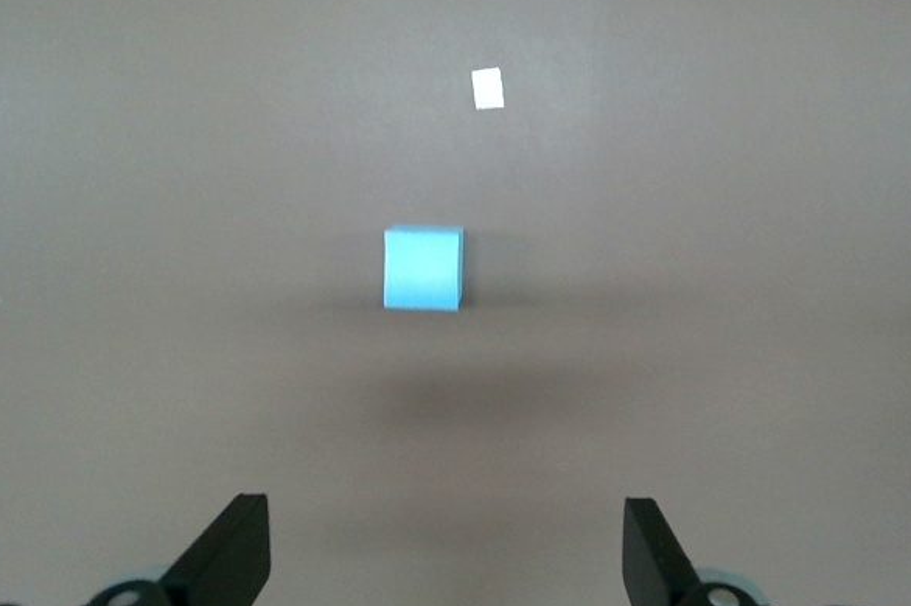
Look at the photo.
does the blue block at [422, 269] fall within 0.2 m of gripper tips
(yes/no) no
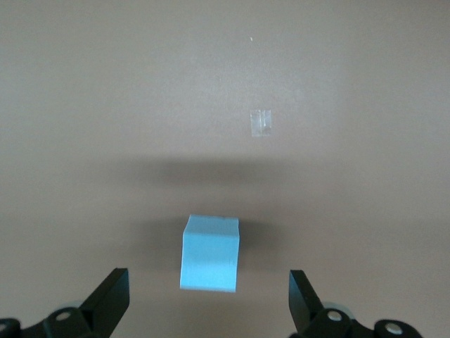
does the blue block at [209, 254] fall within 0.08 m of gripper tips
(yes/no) no
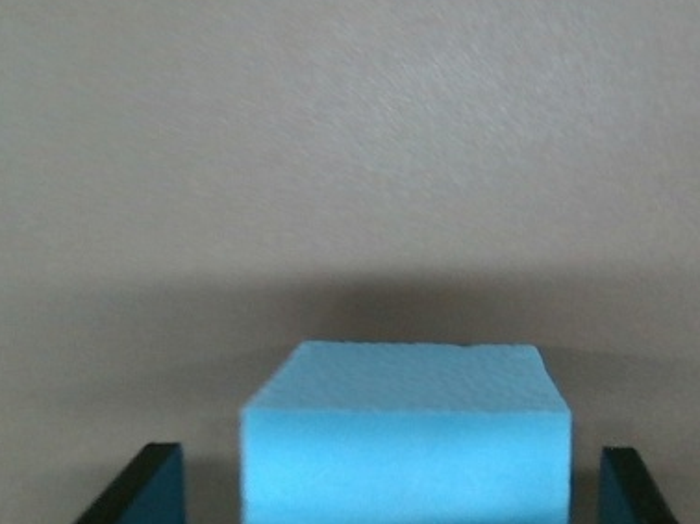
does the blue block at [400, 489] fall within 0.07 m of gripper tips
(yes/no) yes
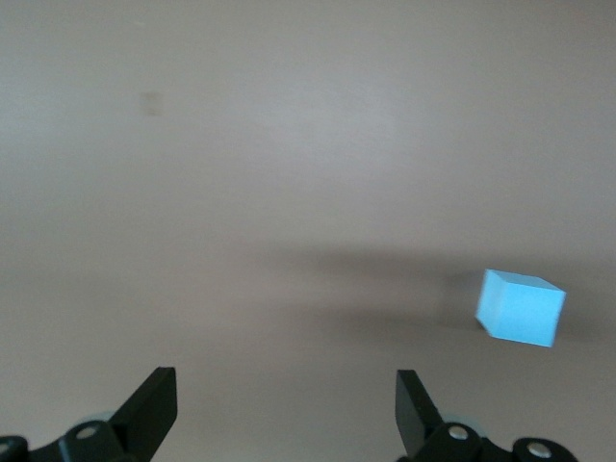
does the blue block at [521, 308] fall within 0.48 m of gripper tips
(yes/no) yes
